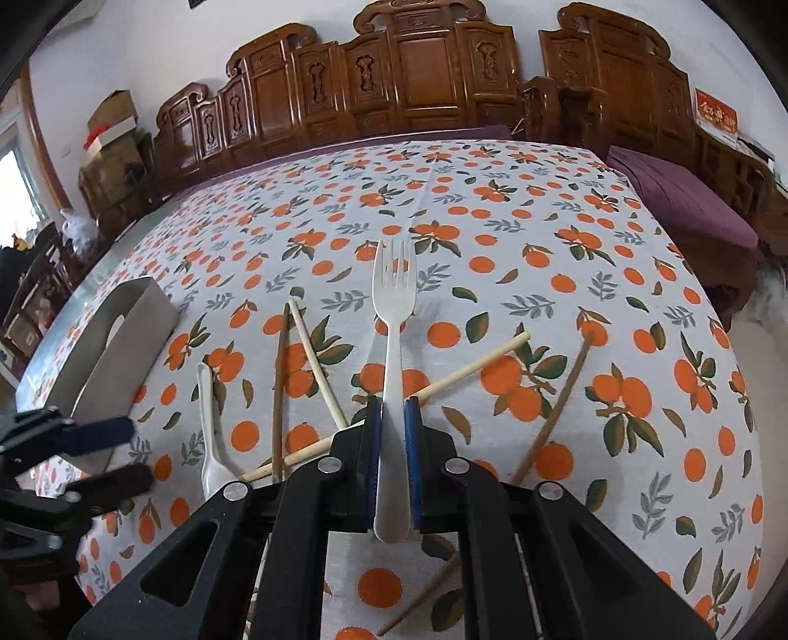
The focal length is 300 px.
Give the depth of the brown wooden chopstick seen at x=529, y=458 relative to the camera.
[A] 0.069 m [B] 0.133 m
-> [B]
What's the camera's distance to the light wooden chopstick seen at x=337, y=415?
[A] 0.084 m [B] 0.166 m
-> [B]
